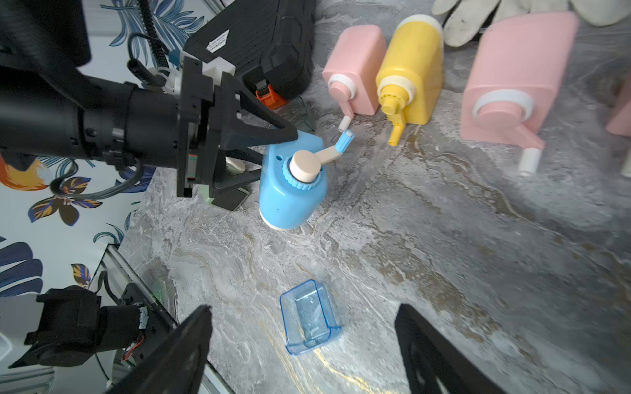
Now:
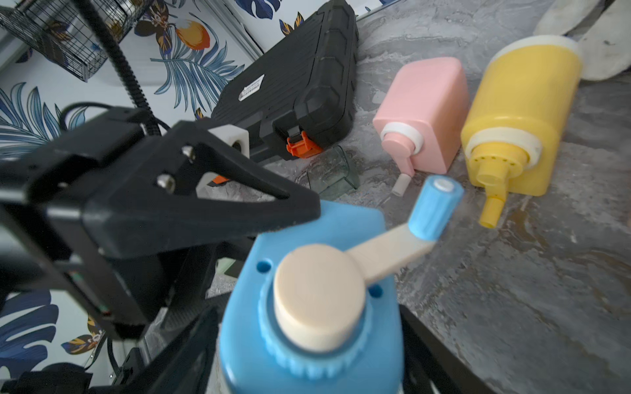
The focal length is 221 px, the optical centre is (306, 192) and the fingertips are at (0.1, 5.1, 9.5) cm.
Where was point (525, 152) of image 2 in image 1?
[406, 91]
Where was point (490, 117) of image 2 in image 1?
[389, 68]
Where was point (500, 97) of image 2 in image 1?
[396, 55]
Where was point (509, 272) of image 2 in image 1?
[404, 172]
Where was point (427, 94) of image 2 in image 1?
[357, 53]
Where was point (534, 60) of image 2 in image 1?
[413, 31]
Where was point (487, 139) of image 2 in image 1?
[387, 83]
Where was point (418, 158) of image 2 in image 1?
[355, 103]
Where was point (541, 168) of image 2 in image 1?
[418, 103]
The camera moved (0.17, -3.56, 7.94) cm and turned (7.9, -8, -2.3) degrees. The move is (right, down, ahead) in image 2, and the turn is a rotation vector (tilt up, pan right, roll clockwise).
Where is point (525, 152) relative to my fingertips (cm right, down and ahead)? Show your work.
Match in image 1: (406, 91)
Lens distortion: small
Corrected for the turn = (406, 91) rotated by (-7.9, 8, 2.3) degrees = (443, 124)
Shift in x = 443 − 525 = -82 px
Pixels from centre = 443 − 306 = 137 px
Depth = (focal length × move right − pixels from centre × move ahead) ÷ shift = (221 × 0.17 − 137 × 7.94) ÷ (-82) = (37.57 − 1087.78) ÷ (-82) = -1050.21 ÷ (-82) = 12.8 cm
Right of the camera ≈ 12.8 cm
Down from the camera ≈ -2.2 cm
From the fingertips = (right, down, depth) − fingertips = (12.8, -2.2, 12.8) − (0.1, 5.1, 9.5) = (12.7, -7.3, 3.3) cm
Between the fingers? no
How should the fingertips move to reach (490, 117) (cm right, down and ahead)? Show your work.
Match in image 1: (389, 68)
Lens distortion: small
Corrected for the turn = (389, 68) rotated by (-7.9, 8, 2.3) degrees = (424, 103)
Shift in x = 424 − 490 = -66 px
Pixels from centre = 424 − 306 = 118 px
Depth = (focal length × move right − pixels from centre × move ahead) ÷ shift = (221 × 0.17 − 118 × 7.94) ÷ (-66) = (37.57 − 936.92) ÷ (-66) = -899.35 ÷ (-66) = 13.6 cm
Right of the camera ≈ 11.4 cm
Down from the camera ≈ -4.3 cm
From the fingertips = (right, down, depth) − fingertips = (11.4, -4.3, 13.6) − (0.1, 5.1, 9.5) = (11.3, -9.4, 4.1) cm
Between the fingers? no
